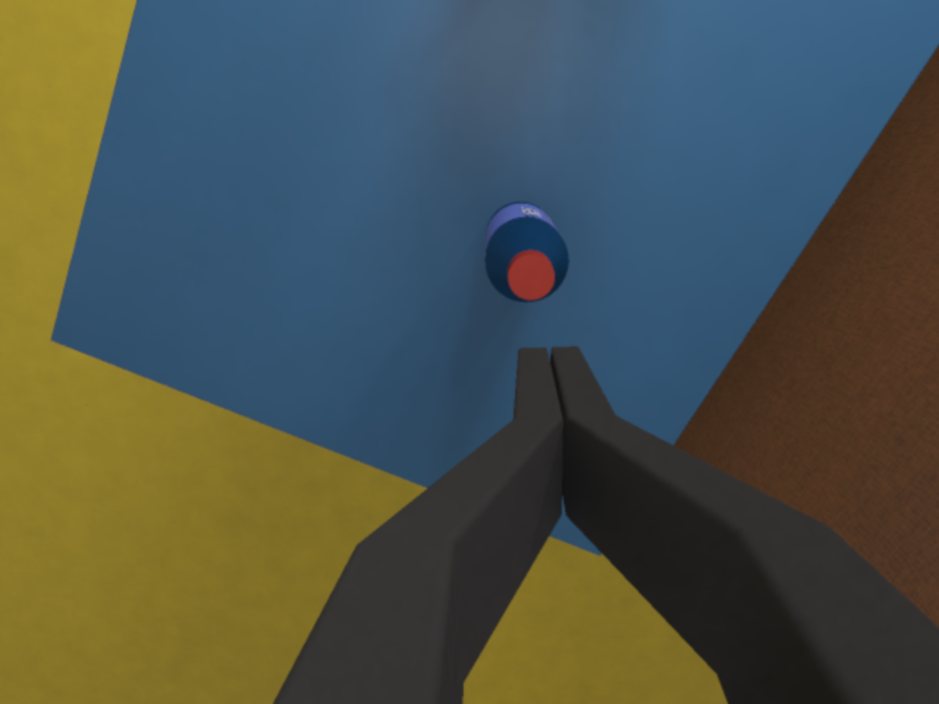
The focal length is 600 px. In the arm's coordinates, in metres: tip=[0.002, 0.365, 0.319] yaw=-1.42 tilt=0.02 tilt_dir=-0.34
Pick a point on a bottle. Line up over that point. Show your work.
Bottle: pixel (524, 253)
Where the gripper would land: (503, 189)
Gap right in the picture ≈ 0.009 m
Gap up in the picture ≈ -0.026 m
Picture right, in the arm's axes = (cos(yaw), sin(yaw)) = (cos(-1.42), sin(-1.42)) = (0.150, -0.989)
Picture up, in the arm's axes = (-sin(yaw), cos(yaw)) = (0.989, 0.150)
Move = gap right * picture right + gap up * picture up = 0.009 * (0.150, -0.989) + (-0.026) * (0.989, 0.150) = (-0.024, -0.013) m
New position = tip + move = (0.002, 0.365) + (-0.024, -0.013) = (-0.022, 0.352) m
Distance to move = sqrt((-0.024)^2 + (-0.013)^2) = 0.027 m
Lined up to begin with (within 0.02 m)? 0.027 >= 0.02, so no
